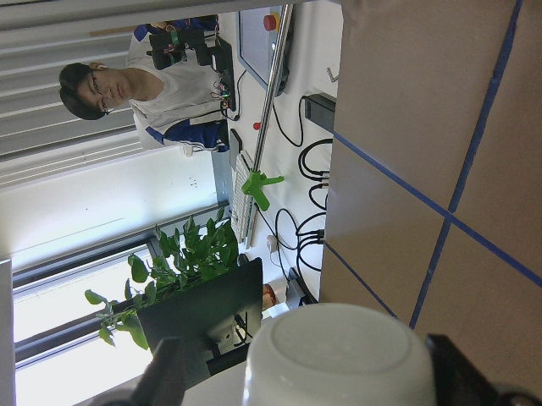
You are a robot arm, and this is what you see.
How far across, left or right, is the white IKEA cup from the jaws (cm)?

0.7 cm to the right

